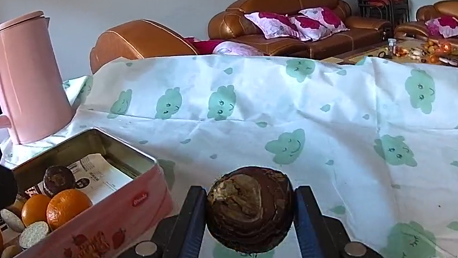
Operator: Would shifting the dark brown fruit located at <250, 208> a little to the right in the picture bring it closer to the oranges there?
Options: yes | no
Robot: no
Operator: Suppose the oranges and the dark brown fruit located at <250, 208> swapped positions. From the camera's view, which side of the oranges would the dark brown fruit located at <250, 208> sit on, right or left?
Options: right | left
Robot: left
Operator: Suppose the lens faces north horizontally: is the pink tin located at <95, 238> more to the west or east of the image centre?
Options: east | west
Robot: west
